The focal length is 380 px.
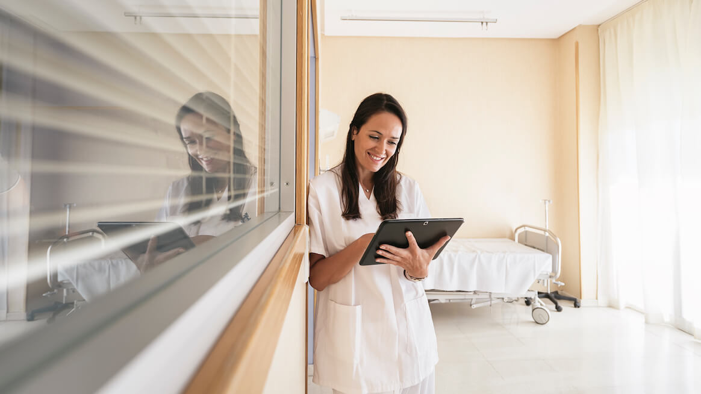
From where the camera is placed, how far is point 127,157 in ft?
0.73

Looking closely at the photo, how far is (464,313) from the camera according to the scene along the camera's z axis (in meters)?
3.78

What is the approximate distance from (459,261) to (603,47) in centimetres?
287

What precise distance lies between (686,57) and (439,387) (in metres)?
3.34

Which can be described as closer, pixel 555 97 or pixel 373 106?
pixel 373 106

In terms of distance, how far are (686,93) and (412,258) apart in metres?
3.44

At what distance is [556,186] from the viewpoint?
455 cm

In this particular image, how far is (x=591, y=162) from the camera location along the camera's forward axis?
13.6 feet

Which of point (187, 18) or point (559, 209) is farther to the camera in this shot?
point (559, 209)

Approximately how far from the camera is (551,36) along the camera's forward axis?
446cm

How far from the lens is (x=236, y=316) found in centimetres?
32

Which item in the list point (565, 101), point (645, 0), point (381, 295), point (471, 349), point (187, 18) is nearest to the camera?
point (187, 18)

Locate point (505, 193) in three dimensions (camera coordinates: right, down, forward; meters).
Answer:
(1.84, -0.04, 4.55)

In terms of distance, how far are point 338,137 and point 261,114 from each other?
12.2ft

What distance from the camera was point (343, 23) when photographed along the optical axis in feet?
13.4

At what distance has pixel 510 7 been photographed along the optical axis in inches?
149

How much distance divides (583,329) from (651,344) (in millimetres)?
468

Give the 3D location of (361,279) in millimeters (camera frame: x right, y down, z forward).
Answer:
(37, 275, 1269)

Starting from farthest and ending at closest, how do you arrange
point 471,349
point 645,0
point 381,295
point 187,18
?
point 645,0
point 471,349
point 381,295
point 187,18

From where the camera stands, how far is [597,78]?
4.14m

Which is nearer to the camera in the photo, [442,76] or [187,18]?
[187,18]

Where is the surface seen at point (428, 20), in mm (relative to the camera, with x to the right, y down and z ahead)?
(811, -1839, 3980)

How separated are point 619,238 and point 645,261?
0.37 meters
